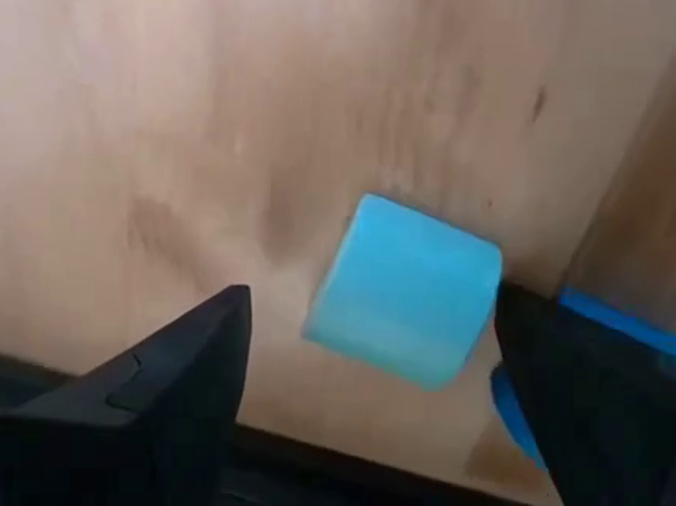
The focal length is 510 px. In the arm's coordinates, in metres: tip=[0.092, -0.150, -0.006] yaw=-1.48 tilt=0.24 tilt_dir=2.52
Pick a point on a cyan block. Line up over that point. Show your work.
Cyan block: pixel (404, 290)
Going straight down, the gripper lands at: (372, 316)
Error right in the image ≈ 0.006 m
Error up in the image ≈ 0.015 m
Image right, in the arm's axes = (cos(yaw), sin(yaw)) = (cos(-1.48), sin(-1.48)) = (0.091, -0.996)
Image up, in the arm's axes = (-sin(yaw), cos(yaw)) = (0.996, 0.091)
Move = error right × image right + error up × image up = 0.006 × (0.091, -0.996) + 0.015 × (0.996, 0.091) = (0.015, -0.005) m
New position = tip + move = (0.092, -0.150) + (0.015, -0.005) = (0.107, -0.155) m
Distance to move = √(0.015² + (-0.005)²) = 0.016 m
Lined up before moving (within 0.02 m)? 0.016 < 0.02, so yes
